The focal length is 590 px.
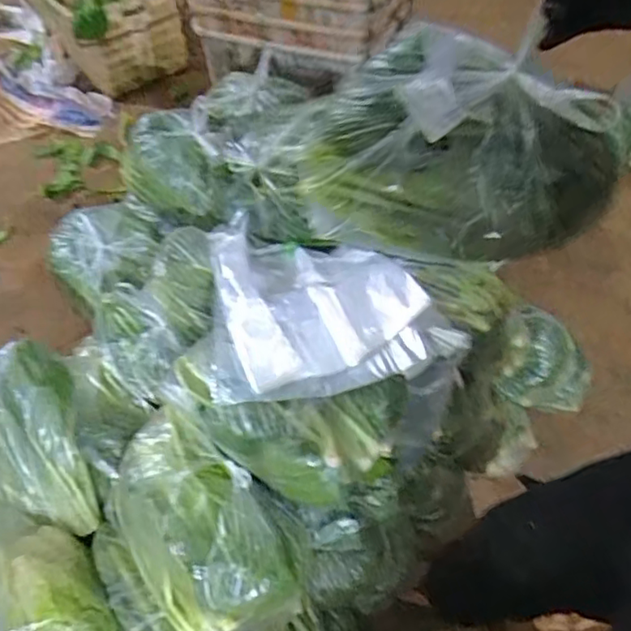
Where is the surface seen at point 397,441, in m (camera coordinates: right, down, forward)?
(0.144, 0.224, 1.044)

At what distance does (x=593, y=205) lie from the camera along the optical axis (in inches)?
26.58

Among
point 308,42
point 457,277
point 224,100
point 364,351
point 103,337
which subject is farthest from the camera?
point 308,42

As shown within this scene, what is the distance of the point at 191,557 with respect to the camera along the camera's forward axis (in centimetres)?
83.0

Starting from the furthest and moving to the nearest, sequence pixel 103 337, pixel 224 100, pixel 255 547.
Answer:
pixel 224 100 → pixel 103 337 → pixel 255 547

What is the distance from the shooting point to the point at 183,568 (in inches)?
32.35

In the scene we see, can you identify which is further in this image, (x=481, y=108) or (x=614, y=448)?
(x=614, y=448)

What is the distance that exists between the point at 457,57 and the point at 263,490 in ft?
2.239

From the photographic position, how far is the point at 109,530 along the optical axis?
1017 mm

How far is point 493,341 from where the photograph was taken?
1.239 m

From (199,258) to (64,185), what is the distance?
5.439ft

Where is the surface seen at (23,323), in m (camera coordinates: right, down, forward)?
(-0.937, 0.025, 1.893)

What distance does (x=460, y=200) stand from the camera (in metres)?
0.687

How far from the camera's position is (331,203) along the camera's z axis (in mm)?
756

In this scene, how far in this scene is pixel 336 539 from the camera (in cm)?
102.6

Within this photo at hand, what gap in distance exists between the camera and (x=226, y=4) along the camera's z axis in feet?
7.901

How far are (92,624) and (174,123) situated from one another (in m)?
1.448

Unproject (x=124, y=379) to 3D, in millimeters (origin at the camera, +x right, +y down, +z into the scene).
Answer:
(-419, 140, 1291)

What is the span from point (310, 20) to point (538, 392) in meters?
1.572

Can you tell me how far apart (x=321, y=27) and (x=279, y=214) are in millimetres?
1080

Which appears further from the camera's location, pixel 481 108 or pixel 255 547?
pixel 255 547

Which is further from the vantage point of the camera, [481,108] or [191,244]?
[191,244]

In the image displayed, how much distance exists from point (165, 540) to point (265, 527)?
0.151 metres
